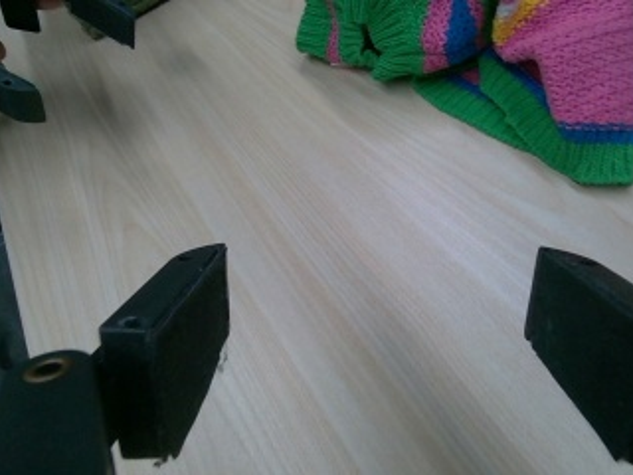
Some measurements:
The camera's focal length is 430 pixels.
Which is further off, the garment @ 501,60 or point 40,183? point 40,183
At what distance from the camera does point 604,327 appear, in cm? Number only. 7.2
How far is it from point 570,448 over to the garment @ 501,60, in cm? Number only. 17.6
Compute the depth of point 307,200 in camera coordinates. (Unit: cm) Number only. 22.0
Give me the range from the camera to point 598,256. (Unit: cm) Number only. 16.7
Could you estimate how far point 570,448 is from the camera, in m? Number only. 0.138
